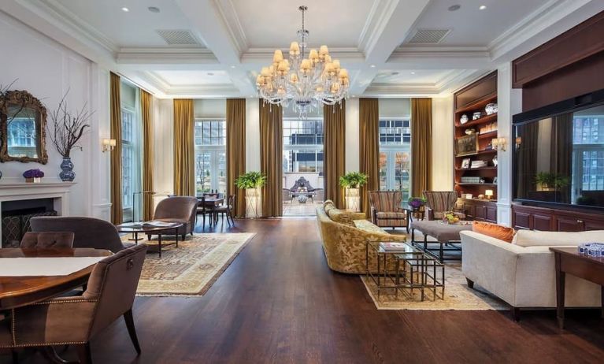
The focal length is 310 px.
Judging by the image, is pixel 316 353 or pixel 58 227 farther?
pixel 58 227

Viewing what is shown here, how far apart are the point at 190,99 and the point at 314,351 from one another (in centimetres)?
943

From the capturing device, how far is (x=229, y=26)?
18.1ft

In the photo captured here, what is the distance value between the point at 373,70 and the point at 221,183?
6070 millimetres

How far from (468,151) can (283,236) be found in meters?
5.58

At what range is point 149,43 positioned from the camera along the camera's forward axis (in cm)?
659

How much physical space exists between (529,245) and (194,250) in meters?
4.85

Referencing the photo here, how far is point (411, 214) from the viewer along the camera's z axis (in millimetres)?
8148

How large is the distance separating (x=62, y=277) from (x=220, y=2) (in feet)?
14.5

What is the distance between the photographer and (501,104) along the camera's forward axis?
6.96 metres

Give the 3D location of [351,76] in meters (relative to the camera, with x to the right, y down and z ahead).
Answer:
(1.27, -2.69, 8.01)

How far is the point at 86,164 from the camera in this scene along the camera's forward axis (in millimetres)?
6465

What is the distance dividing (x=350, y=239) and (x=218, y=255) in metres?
2.34

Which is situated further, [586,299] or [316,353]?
[586,299]

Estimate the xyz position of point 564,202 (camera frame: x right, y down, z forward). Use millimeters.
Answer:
(4251, 338, 5082)

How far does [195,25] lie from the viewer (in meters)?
5.10

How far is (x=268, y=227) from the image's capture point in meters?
8.22

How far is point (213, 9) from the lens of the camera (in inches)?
186

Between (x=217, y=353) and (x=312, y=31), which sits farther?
(x=312, y=31)

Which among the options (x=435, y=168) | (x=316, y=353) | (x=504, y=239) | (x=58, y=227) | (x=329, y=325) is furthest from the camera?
(x=435, y=168)

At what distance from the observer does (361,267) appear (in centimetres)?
416

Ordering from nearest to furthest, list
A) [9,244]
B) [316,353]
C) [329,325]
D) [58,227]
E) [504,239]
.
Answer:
[316,353] → [329,325] → [504,239] → [58,227] → [9,244]

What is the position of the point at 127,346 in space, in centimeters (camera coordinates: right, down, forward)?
(-137, 129, 246)
